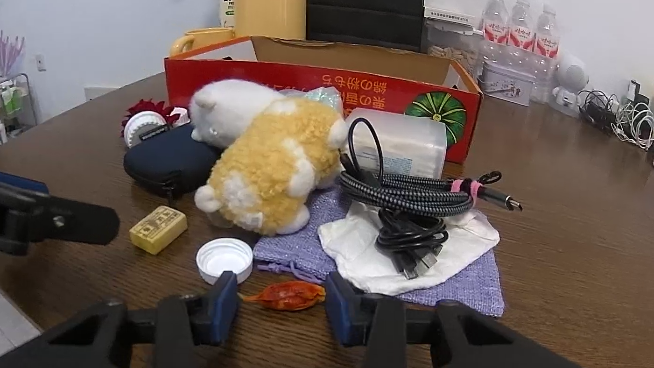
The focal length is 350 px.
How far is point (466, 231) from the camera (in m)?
0.20
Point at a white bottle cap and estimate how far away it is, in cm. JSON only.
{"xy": [219, 256], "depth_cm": 18.3}
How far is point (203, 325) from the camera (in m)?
0.09
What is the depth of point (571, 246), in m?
0.19
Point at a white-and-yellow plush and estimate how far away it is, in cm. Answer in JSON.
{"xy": [261, 182], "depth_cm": 17.5}
